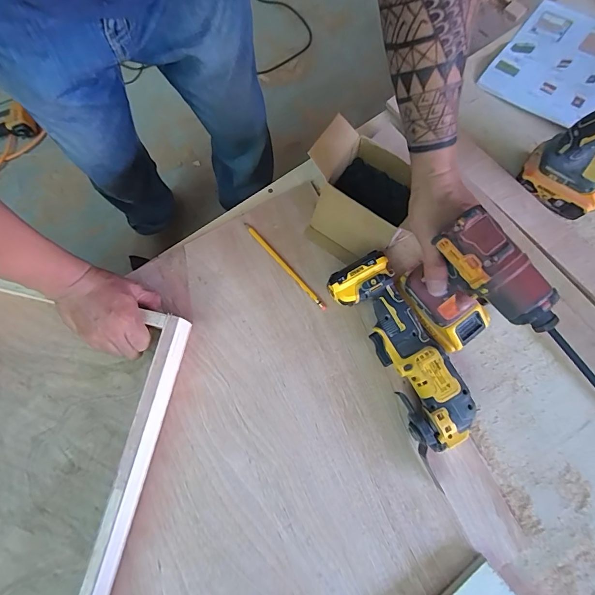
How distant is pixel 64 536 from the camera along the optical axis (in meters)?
0.479

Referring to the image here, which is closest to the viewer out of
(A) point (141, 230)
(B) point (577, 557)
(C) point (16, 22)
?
(C) point (16, 22)

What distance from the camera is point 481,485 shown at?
491mm

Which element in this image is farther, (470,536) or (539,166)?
(539,166)

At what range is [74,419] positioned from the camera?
51.6 centimetres

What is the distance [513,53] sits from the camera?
0.624m

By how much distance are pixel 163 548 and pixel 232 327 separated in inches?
11.89

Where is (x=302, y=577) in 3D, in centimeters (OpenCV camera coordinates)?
(0.6, 35.7, 47.3)

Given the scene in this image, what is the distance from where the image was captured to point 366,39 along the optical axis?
50.01 inches

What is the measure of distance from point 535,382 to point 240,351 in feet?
1.388

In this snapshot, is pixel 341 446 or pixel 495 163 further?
pixel 495 163

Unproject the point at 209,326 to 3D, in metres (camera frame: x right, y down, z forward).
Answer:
(-0.130, 0.043, 0.548)

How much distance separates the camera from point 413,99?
365 millimetres

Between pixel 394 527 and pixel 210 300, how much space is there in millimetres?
398

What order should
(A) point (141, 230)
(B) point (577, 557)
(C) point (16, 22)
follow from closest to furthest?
(C) point (16, 22) → (B) point (577, 557) → (A) point (141, 230)

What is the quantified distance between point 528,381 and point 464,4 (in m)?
0.465

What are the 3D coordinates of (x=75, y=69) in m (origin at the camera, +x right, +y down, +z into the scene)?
(-0.293, -0.300, 0.488)

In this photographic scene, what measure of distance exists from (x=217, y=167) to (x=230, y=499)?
0.699 m

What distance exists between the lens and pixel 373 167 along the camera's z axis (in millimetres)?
566

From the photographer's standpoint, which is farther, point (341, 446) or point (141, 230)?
point (141, 230)

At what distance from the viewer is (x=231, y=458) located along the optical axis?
508 millimetres

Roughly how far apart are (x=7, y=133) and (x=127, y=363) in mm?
1202

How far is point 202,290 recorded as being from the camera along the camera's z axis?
563 mm
